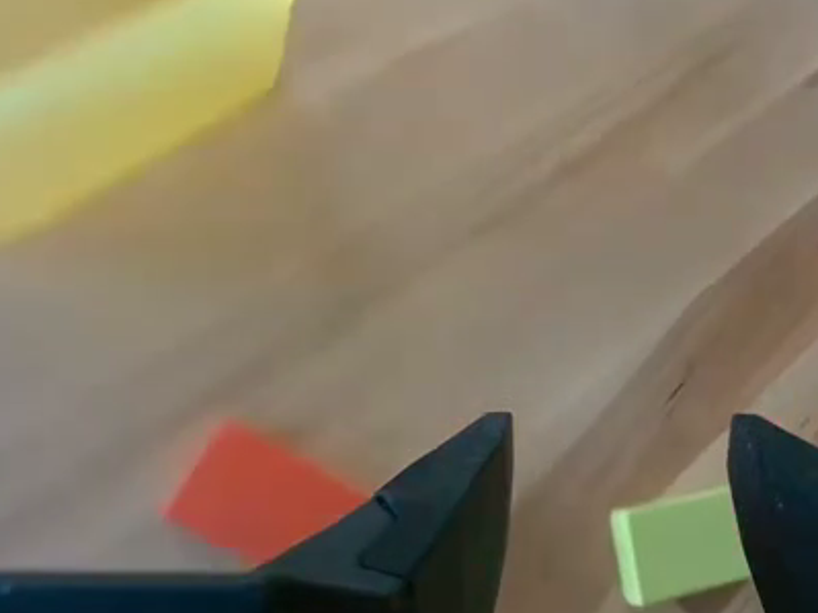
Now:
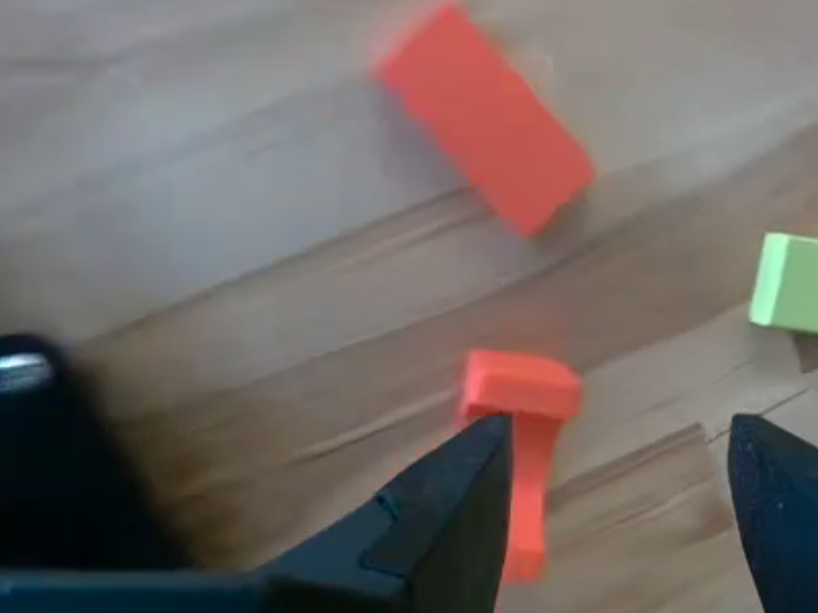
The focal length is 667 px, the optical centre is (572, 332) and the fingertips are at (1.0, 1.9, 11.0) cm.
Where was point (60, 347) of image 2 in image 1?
out of view
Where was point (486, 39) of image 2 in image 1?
[274, 443]
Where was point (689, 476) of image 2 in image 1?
out of view
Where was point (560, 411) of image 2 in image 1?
out of view
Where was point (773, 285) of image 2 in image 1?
[632, 564]
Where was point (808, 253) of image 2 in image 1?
[648, 521]
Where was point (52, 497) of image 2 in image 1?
out of view
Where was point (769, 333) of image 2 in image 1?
[652, 609]
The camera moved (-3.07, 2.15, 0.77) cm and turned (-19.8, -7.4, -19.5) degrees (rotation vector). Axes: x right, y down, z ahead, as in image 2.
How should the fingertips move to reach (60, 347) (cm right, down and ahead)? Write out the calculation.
Match in image 1: out of view, so can't triangulate
Depth ≈ 16.5 cm
Right of the camera ≈ -12.9 cm
Down from the camera ≈ 0.4 cm
From the fingertips = (right, down, depth) - fingertips = (-12.9, 0.4, 16.5) - (1.0, 1.9, 11.0) = (-13.9, -1.5, 5.5) cm
Would the fingertips close on that exact spot? no
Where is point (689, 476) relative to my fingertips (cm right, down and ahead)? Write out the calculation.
Match in image 1: out of view, so can't triangulate
Depth ≈ 23.0 cm
Right of the camera = (x - centre x) * depth / focal length = (689 - 572) * 23.0 / 667 = 4.0 cm
Down from the camera = (y - centre y) * depth / focal length = (476 - 332) * 23.0 / 667 = 5.0 cm
From the fingertips = (right, down, depth) - fingertips = (4.0, 5.0, 23.0) - (1.0, 1.9, 11.0) = (3.0, 3.1, 12.0) cm
Would the fingertips close on that exact spot? no
